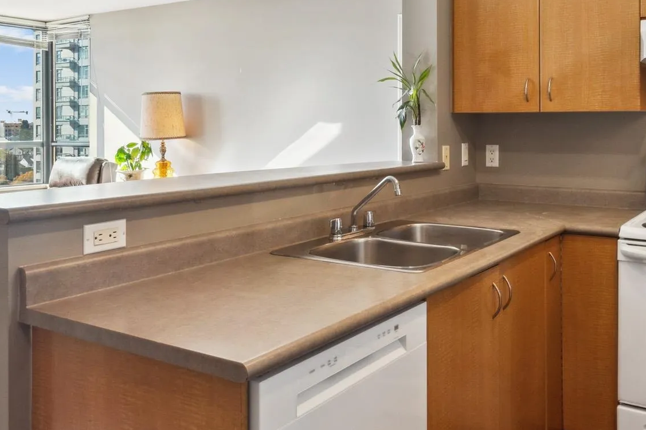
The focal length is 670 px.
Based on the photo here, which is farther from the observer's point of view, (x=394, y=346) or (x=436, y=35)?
(x=436, y=35)

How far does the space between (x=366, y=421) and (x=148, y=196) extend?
0.78m

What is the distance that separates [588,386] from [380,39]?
3257mm

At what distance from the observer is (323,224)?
7.83 feet

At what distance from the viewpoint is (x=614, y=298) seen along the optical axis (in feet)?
8.12

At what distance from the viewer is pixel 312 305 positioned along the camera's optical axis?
60.1 inches

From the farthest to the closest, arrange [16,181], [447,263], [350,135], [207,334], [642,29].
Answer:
[16,181] > [350,135] > [642,29] > [447,263] > [207,334]

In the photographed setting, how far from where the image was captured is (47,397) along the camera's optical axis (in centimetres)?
160

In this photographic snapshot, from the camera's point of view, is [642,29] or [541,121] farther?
[541,121]

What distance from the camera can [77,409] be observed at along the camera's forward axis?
154cm

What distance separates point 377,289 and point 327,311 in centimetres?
21

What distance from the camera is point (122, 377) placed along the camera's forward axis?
4.67ft

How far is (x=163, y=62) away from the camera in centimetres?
661

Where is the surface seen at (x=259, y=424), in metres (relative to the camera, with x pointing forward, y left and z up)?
(1.22, 0.10, -0.35)

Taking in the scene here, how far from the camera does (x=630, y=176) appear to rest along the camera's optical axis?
2.98 meters

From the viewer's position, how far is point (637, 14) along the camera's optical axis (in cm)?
256

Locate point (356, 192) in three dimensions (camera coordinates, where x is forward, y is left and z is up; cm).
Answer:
(257, -14, 10)

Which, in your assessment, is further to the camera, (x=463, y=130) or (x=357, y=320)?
(x=463, y=130)

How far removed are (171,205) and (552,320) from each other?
1499 mm

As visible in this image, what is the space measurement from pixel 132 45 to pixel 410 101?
15.0 feet

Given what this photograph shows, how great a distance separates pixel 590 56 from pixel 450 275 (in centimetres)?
150

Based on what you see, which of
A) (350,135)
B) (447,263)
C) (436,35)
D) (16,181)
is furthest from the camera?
(16,181)

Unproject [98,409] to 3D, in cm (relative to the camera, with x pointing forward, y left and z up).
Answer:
(149, 46, -39)
